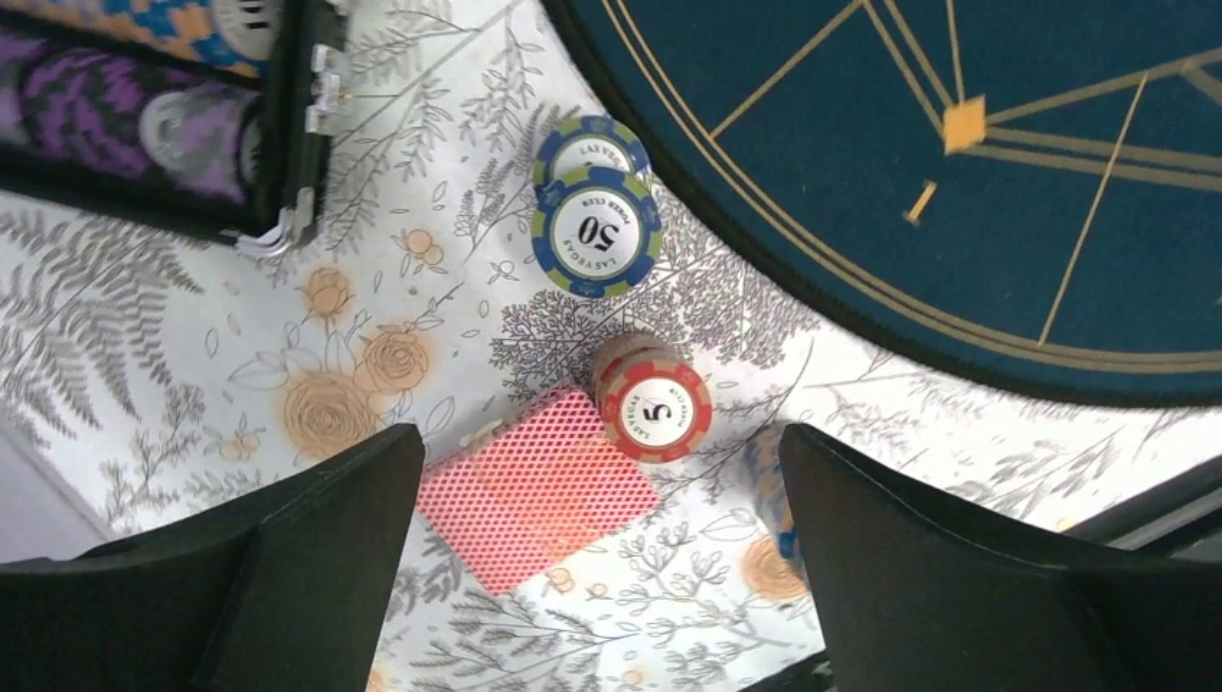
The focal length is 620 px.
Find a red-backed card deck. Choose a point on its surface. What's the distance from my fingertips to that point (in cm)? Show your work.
Where the fingertips would meet: at (604, 430), depth: about 14.9 cm
Red-backed card deck: at (532, 493), depth: about 25.9 cm
Ahead = object depth - fingertip depth = 25.9 - 14.9 = 11.0 cm
Right of the fingertips: about -3.2 cm
Down from the fingertips: about 4.0 cm
Straight-line distance = sqrt(ahead^2 + right^2 + down^2) = sqrt(11.0^2 + (-3.2)^2 + 4.0^2) = 12.1 cm
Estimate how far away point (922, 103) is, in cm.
23.8
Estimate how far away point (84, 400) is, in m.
0.27
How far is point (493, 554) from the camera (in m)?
0.27
